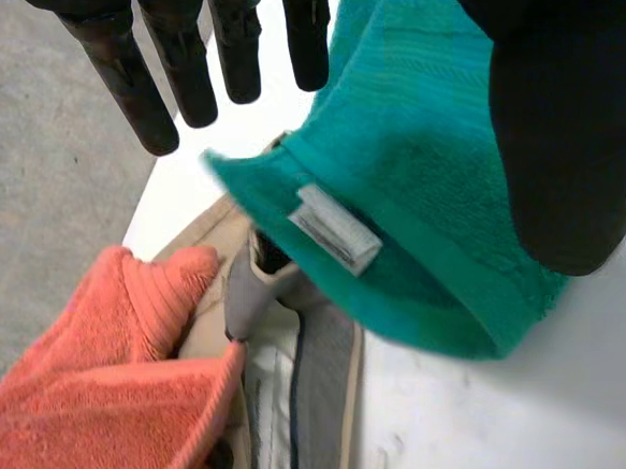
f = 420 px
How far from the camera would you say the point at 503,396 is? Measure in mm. 165 millimetres.
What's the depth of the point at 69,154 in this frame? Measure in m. 0.586 metres.
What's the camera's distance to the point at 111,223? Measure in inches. 24.8 inches.
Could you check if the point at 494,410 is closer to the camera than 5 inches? No.
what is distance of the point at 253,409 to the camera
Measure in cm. 21.2 centimetres.
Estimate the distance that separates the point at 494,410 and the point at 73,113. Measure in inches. 24.7 inches.
